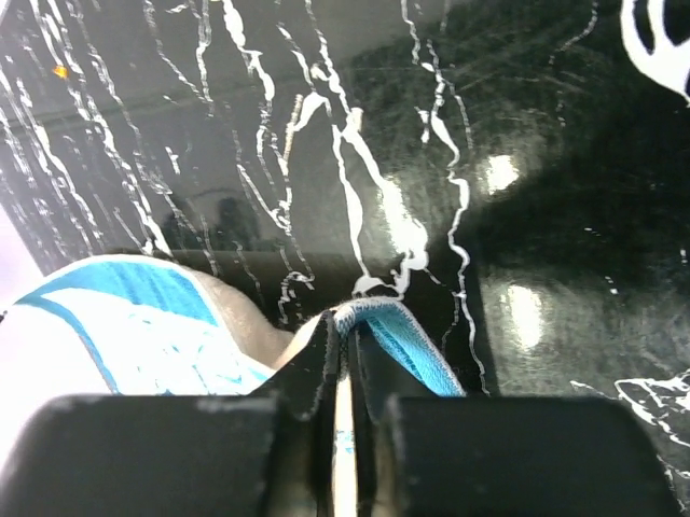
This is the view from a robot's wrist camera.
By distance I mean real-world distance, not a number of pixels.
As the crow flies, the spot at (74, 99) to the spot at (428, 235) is 28 cm.
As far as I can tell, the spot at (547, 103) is 11 cm from the camera.
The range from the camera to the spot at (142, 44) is 21 cm.
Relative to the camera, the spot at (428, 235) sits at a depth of 15 cm.
